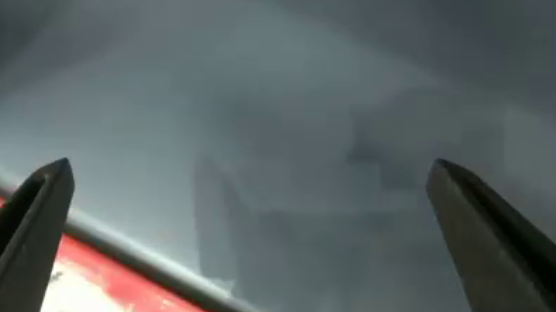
What's the distance to the spot at pixel (213,266) from the camera position? In metres, please.

Maybe 0.20m.

Tell me how far into the scene the spot at pixel (377,145) sits, measured from the camera. In metres, please.

It's about 0.22m away.

Tell me the distance from the viewpoint to the spot at pixel (439,23). In metres, please.

Its depth is about 0.23m.

please estimate depth for the spot at pixel (386,61)
In metres, please.

Roughly 0.23m from the viewpoint.

Find the distance between the spot at pixel (270,83) and the camera. In metres, please.

Maybe 0.22m.

Straight-line distance, the spot at pixel (213,266) to the spot at pixel (386,61)? In metres, please.

They're about 0.12m apart.

What's the as-the-crow-flies distance from the spot at pixel (254,308) to the spot at pixel (439,23)? In metres, please.

Best guess: 0.16m.

The spot at pixel (254,308) closer than 0.5m to the lens?

Yes.

